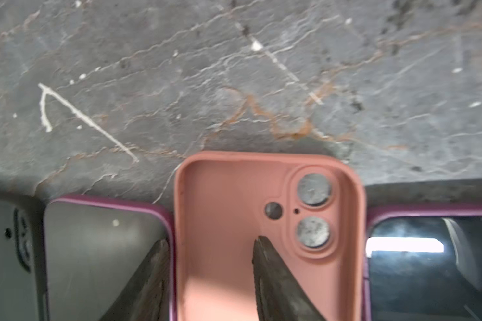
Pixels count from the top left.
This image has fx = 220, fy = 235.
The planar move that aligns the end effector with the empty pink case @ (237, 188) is 0.5 inches right and 0.9 inches up.
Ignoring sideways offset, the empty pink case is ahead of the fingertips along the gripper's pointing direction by 0.6 inches.
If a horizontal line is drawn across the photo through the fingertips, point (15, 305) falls below it.
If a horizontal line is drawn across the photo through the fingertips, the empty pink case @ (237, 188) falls above it.
